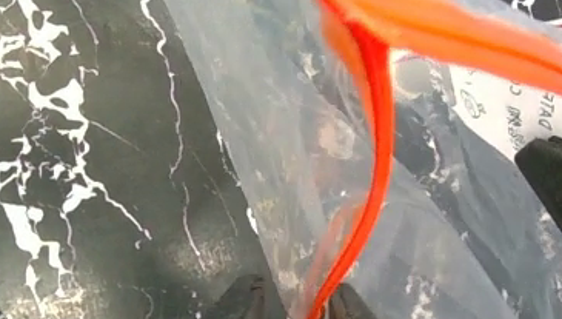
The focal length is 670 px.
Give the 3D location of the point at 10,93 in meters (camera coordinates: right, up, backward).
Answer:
(-0.137, 0.033, -0.345)

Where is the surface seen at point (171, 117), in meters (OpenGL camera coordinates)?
(-0.062, 0.023, -0.389)

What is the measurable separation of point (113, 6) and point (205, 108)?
2.97 inches

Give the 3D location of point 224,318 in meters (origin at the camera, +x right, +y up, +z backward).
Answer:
(-0.010, -0.028, -0.116)

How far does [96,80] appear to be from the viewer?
0.367 meters

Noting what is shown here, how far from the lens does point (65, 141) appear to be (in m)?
0.358

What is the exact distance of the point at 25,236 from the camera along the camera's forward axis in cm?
34.7

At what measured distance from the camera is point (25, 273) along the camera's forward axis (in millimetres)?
346

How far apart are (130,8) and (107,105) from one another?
5.5cm

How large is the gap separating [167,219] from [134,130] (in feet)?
0.177

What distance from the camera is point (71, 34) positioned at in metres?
0.361

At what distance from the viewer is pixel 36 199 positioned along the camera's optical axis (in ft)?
1.148

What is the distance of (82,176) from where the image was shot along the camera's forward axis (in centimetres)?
36.2

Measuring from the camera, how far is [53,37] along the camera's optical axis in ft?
1.167

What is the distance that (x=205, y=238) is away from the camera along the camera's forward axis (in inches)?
15.71

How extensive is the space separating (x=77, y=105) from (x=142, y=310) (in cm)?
11.9
